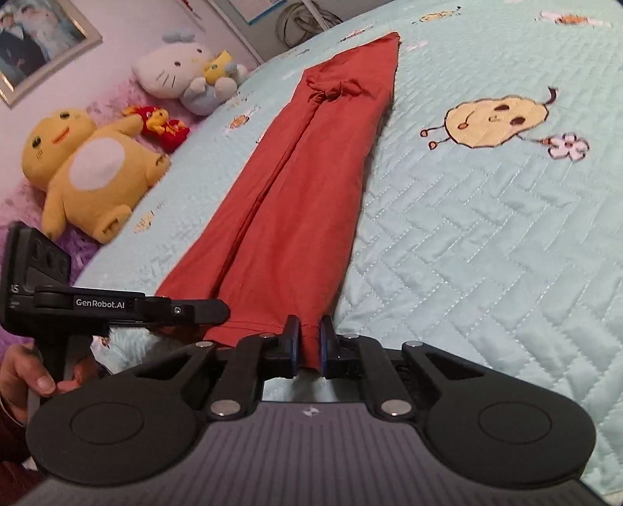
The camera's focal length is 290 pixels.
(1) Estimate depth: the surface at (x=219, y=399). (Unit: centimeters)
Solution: Approximately 6.1 cm.
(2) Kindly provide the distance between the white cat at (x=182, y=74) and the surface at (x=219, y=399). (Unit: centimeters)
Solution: It's about 157.1 cm.
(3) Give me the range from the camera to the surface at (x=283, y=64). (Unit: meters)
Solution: Somewhere near 1.016 m.
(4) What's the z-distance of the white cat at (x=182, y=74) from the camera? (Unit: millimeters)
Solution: 1151 mm from the camera.
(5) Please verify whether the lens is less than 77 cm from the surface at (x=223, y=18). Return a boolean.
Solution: False
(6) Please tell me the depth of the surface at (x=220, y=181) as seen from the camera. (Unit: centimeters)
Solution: Close to 46.4 cm.
